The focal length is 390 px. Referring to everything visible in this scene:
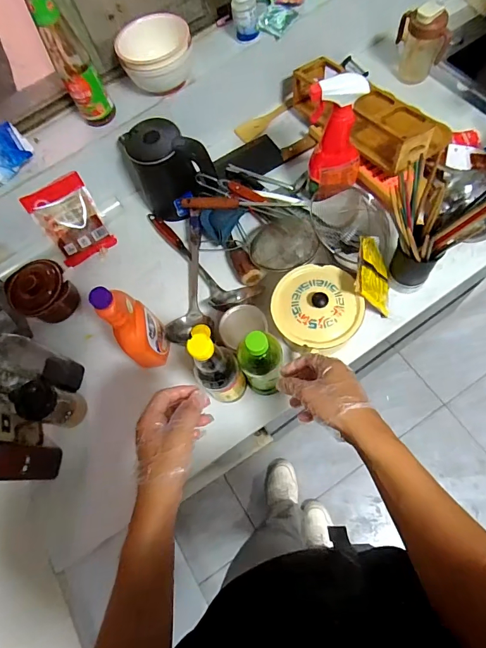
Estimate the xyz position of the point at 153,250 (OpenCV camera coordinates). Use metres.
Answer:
(-0.193, -0.158, 0.845)

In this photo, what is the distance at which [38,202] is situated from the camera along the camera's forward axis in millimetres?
793

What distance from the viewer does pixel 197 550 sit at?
1358 millimetres

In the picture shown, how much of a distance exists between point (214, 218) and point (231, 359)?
34.4 centimetres

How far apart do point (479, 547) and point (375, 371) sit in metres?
1.169

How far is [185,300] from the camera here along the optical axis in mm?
806

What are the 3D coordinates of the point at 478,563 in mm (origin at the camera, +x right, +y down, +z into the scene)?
(198, 201, 328)

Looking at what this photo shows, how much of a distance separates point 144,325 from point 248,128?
56.6cm

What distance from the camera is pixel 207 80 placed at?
2.660 feet

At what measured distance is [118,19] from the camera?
754 millimetres

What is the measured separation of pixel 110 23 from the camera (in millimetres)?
753

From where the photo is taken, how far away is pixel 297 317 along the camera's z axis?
642 mm

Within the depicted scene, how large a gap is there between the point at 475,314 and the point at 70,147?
4.802 feet

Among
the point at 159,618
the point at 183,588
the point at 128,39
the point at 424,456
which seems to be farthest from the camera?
the point at 424,456

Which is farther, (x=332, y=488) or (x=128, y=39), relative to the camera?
(x=332, y=488)

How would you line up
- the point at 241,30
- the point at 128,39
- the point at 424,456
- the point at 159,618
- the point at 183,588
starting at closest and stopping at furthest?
the point at 159,618
the point at 128,39
the point at 241,30
the point at 183,588
the point at 424,456

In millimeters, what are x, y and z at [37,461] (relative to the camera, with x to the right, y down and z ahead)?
(-335, 224, 638)

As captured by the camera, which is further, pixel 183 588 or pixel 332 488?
pixel 332 488

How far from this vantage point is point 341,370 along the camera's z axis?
470 mm

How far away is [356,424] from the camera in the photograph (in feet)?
1.355

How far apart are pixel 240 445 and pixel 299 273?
0.954m

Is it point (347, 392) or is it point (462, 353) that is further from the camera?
point (462, 353)

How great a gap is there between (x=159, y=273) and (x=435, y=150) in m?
0.609
